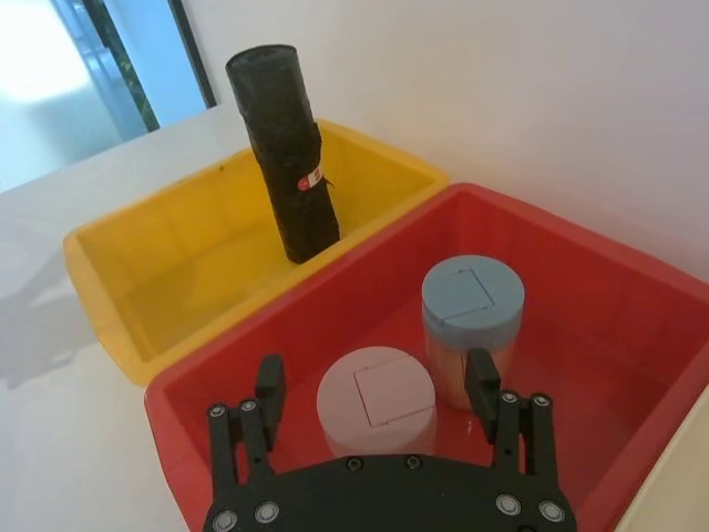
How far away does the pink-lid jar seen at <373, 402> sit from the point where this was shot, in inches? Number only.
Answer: 7.1
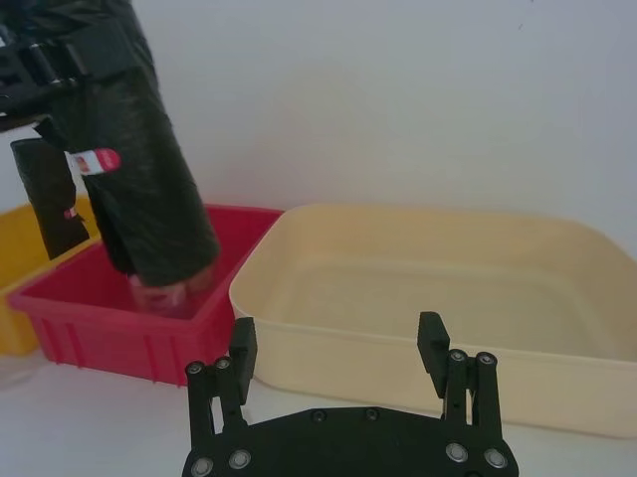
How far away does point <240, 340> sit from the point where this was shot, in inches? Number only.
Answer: 6.0
